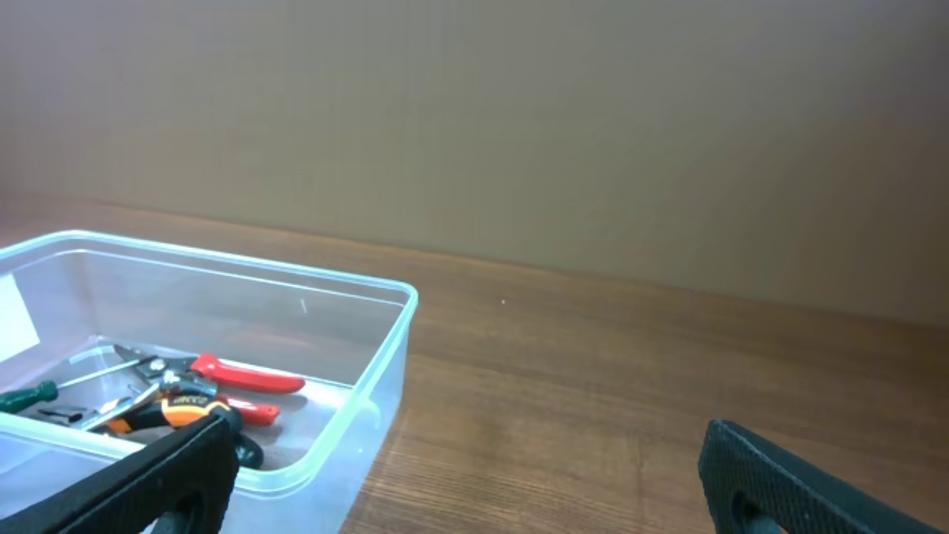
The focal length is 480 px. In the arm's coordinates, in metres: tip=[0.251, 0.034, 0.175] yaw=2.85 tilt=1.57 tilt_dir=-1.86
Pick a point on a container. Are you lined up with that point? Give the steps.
Container: at (100, 289)
Going straight down, the gripper lands: below the picture
Error right in the picture ~ -0.305 m
Error up in the picture ~ 0.281 m
Picture right, in the arm's axes = (cos(yaw), sin(yaw)) = (cos(2.85), sin(2.85)) = (-0.958, 0.287)
Picture up, in the arm's axes = (-sin(yaw), cos(yaw)) = (-0.287, -0.958)
Move = error right * picture right + error up * picture up = -0.305 * (-0.958, 0.287) + 0.281 * (-0.287, -0.958) = (0.212, -0.357) m
New position = tip + move = (0.251, 0.034) + (0.212, -0.357) = (0.463, -0.323) m
Length of the move = sqrt(0.212**2 + (-0.357)**2) = 0.415 m
Lined up (within 0.02 m)? 0.415 >= 0.02, so no
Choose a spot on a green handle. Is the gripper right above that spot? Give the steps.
Green handle: at (31, 398)
Going straight down, the gripper lands: below the picture
Error right in the picture ~ -0.290 m
Error up in the picture ~ 0.184 m
Picture right, in the arm's axes = (cos(yaw), sin(yaw)) = (cos(2.85), sin(2.85)) = (-0.958, 0.287)
Picture up, in the arm's axes = (-sin(yaw), cos(yaw)) = (-0.287, -0.958)
Move = error right * picture right + error up * picture up = -0.290 * (-0.958, 0.287) + 0.184 * (-0.287, -0.958) = (0.225, -0.260) m
New position = tip + move = (0.251, 0.034) + (0.225, -0.260) = (0.476, -0.226) m
Length of the move = sqrt(0.225**2 + (-0.260)**2) = 0.344 m
Lined up (within 0.02 m)? 0.344 >= 0.02, so no
